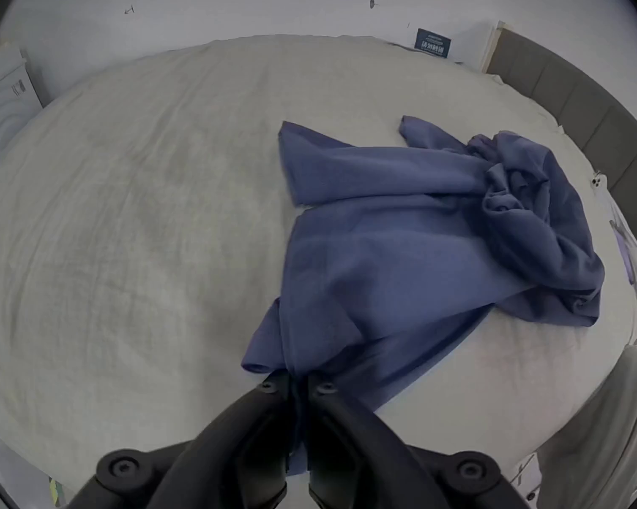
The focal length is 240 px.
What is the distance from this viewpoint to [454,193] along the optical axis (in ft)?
0.618

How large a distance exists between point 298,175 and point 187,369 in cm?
14.7

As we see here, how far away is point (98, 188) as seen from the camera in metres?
0.160

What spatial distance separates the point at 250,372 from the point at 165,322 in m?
0.058

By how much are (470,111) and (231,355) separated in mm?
501

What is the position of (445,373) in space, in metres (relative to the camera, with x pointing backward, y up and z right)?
(-0.128, -0.074, 0.083)

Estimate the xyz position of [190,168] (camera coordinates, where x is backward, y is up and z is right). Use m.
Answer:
(-0.178, 0.076, -0.108)

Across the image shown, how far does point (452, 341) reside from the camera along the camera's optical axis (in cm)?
13.8

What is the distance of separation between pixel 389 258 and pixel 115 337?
0.178 metres

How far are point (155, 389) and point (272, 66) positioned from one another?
18.14 inches

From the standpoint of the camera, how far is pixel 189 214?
0.154 meters

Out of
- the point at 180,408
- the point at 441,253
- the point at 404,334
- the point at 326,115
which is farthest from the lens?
the point at 326,115

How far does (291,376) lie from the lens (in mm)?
98

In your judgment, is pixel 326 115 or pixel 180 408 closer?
pixel 180 408

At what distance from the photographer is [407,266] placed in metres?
0.146

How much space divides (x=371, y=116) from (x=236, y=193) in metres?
0.190

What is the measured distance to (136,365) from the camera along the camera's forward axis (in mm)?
100

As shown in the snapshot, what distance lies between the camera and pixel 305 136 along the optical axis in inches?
7.81

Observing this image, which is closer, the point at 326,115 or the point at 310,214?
the point at 310,214

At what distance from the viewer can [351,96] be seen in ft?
0.908

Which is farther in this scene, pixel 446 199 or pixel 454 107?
pixel 454 107

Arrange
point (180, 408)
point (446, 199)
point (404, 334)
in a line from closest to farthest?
point (180, 408)
point (404, 334)
point (446, 199)

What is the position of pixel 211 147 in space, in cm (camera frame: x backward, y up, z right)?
(-19.4, 10.1, -9.7)
